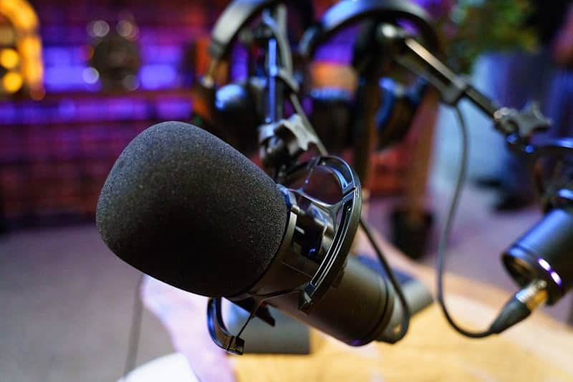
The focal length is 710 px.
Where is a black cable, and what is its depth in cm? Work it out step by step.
Pixel: (448, 228)
Edges: (453, 325), (457, 106)
Span in pixels = sqrt((457 - 453)**2 + (325 - 106)**2) = 219 px
True span ~ 22.1 cm
Depth = focal length * true span / span in pixels = 710 * 22.1 / 219 = 71.6 cm
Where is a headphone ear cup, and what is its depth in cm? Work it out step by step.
Pixel: (397, 110)
Edges: (382, 149), (417, 81)
Span in pixels = sqrt((417 - 382)**2 + (149 - 81)**2) = 76 px
True span ~ 8.6 cm
Depth = focal length * true span / span in pixels = 710 * 8.6 / 76 = 80.3 cm
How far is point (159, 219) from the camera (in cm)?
46.4
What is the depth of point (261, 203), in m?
0.497
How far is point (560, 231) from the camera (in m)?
0.627
